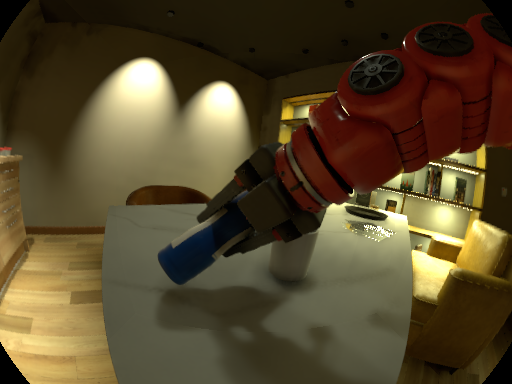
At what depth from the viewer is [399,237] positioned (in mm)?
571

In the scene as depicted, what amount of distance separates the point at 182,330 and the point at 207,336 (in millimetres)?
30

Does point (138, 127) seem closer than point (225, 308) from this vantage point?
No

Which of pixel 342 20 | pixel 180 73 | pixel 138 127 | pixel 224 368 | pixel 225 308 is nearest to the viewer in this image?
pixel 224 368

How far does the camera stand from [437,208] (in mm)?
1105

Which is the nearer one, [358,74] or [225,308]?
[358,74]

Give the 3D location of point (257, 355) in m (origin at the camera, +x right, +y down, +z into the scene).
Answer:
(0.002, 0.170, 0.131)

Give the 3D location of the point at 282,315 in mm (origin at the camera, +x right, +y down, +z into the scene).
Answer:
(36, 166, 199)

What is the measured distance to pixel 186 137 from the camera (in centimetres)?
212.6

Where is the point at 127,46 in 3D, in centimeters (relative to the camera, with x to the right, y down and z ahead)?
(-155.6, -176.2, 123.9)

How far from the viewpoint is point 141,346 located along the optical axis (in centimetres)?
10.6

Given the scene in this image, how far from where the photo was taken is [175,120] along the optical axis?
1.971 meters

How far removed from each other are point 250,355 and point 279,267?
0.165 meters

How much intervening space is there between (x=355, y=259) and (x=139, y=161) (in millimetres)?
2202

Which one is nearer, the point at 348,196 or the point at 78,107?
the point at 348,196

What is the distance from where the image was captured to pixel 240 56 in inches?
83.07

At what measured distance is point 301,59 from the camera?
198.5cm

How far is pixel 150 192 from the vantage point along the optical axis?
92.8 centimetres

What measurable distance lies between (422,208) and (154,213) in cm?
212.9

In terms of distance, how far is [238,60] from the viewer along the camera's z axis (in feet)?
7.309

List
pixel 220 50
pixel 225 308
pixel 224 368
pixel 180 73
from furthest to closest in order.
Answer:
pixel 220 50
pixel 180 73
pixel 225 308
pixel 224 368

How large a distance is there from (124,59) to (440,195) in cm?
373.7

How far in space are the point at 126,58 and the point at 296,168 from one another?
2515mm
